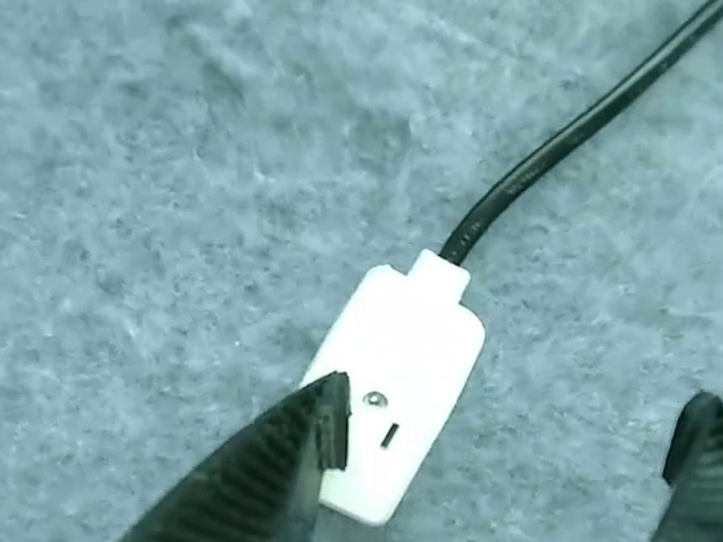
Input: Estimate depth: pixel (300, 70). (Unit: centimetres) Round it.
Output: 13 centimeters.
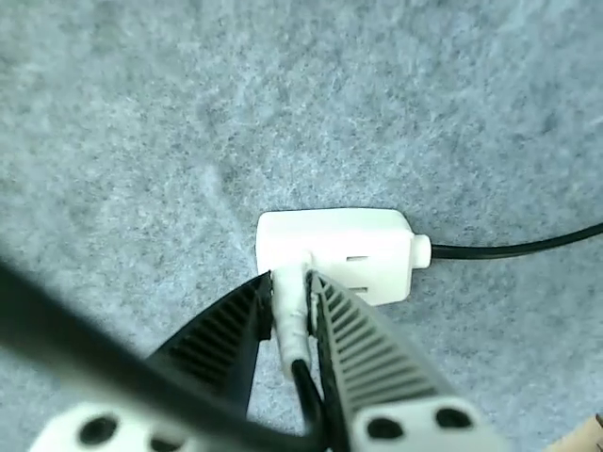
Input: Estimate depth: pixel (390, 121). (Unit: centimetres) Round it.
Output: 12 centimeters.
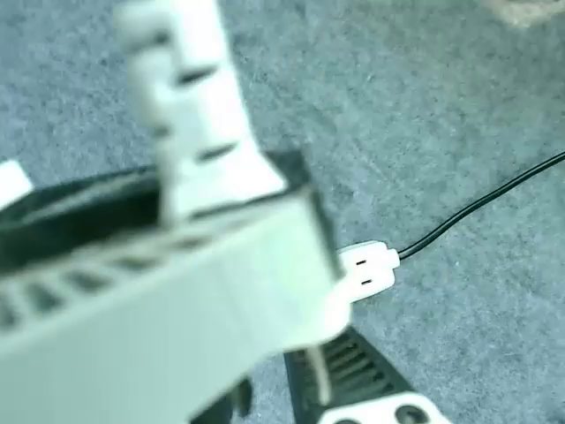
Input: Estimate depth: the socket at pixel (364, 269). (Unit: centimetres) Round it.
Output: 24 centimeters.
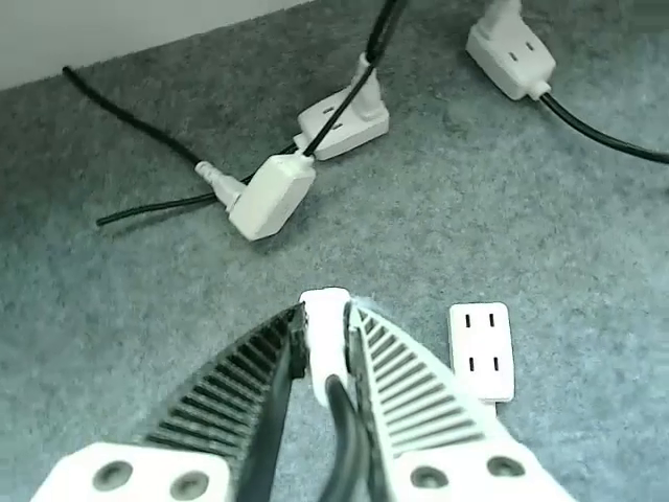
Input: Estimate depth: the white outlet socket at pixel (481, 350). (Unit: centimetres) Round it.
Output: 24 centimeters.
